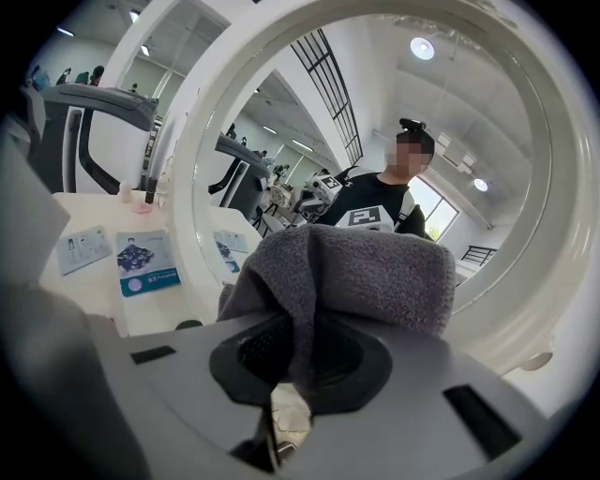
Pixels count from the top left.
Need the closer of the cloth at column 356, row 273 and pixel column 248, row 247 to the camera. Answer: cloth at column 356, row 273
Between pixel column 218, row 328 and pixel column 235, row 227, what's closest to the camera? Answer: pixel column 218, row 328
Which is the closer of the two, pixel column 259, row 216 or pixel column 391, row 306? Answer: pixel column 391, row 306
